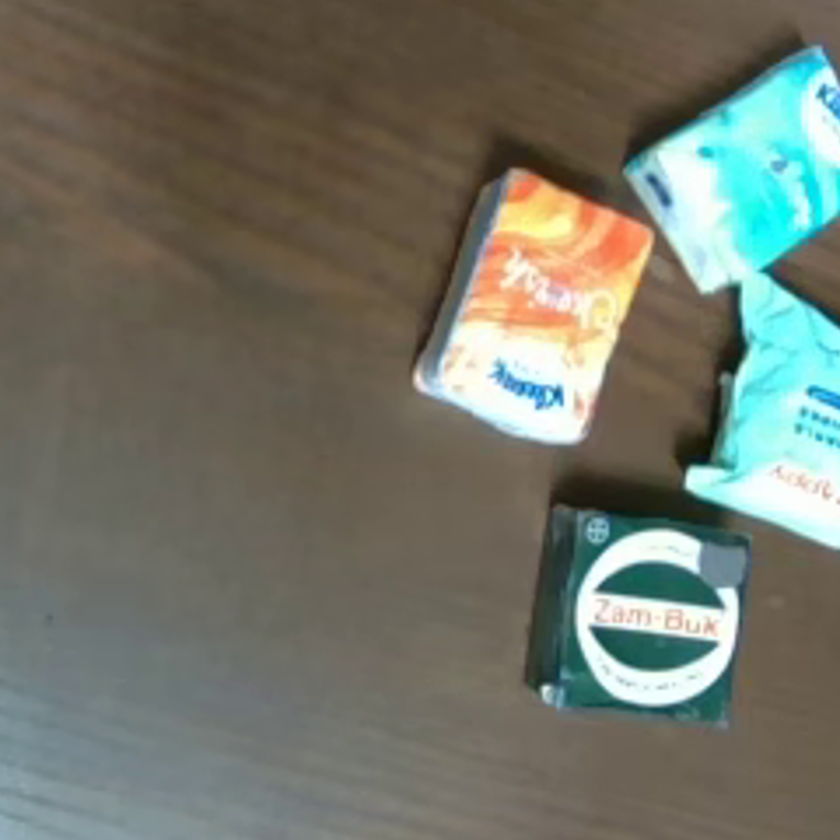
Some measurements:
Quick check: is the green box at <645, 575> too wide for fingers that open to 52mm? Yes.
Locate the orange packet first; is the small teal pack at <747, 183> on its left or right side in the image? Right.
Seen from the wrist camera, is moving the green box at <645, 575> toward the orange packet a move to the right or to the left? Left.
